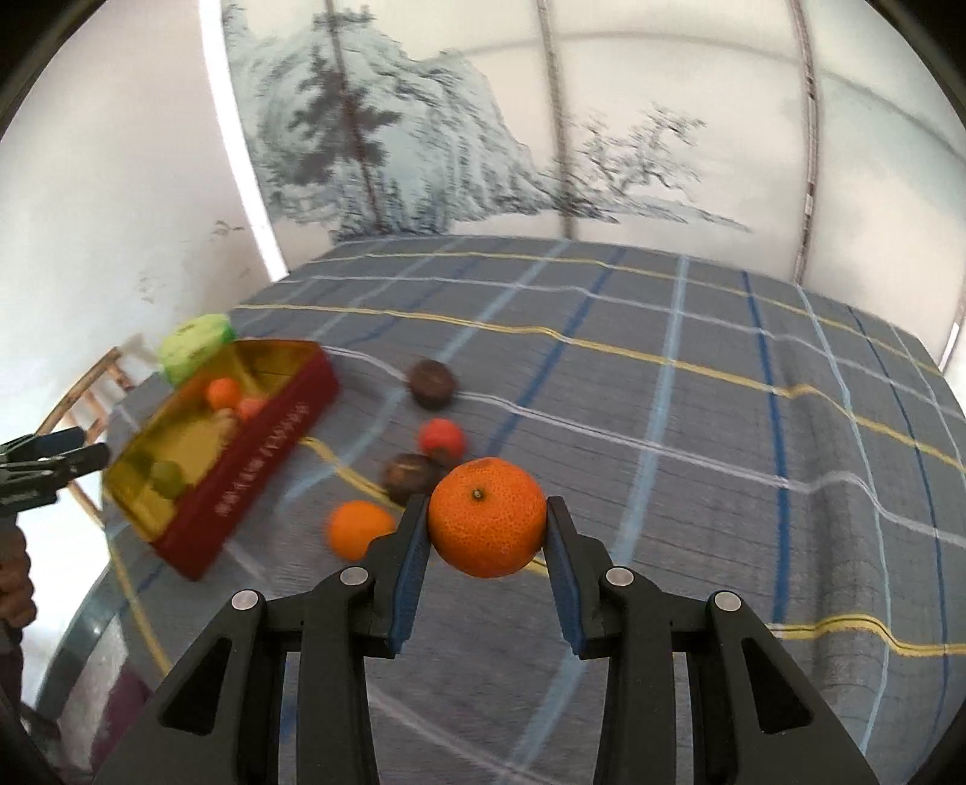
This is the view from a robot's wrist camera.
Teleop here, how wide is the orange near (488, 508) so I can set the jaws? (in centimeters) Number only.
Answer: 3.6
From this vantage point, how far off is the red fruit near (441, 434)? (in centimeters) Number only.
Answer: 24.5
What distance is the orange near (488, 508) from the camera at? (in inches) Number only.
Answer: 4.1
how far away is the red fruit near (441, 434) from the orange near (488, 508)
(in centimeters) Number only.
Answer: 14.4
